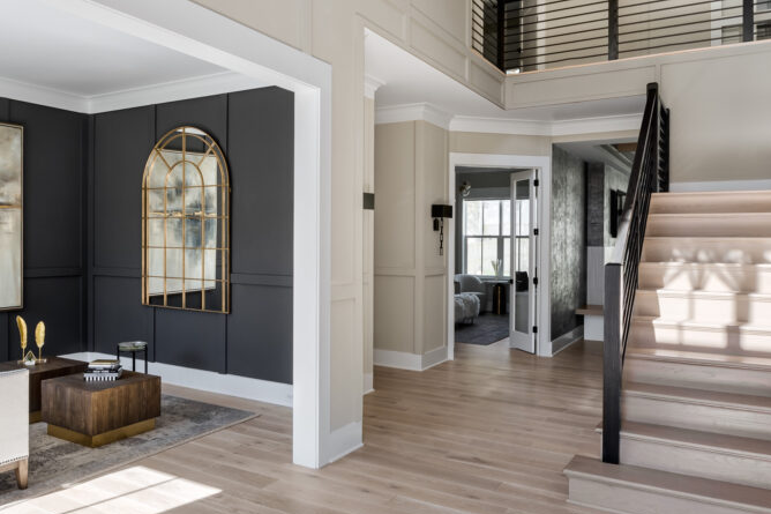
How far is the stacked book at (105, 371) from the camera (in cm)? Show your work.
Endpoints: (83, 372), (123, 372)
Physical size ≈ 29.3 cm
Apparent size = 123 − 83 = 40 px
Focal length ≈ 660 px
Depth = focal length × physical size ÷ apparent size = 660 × 29.3 ÷ 40 = 483.4 cm
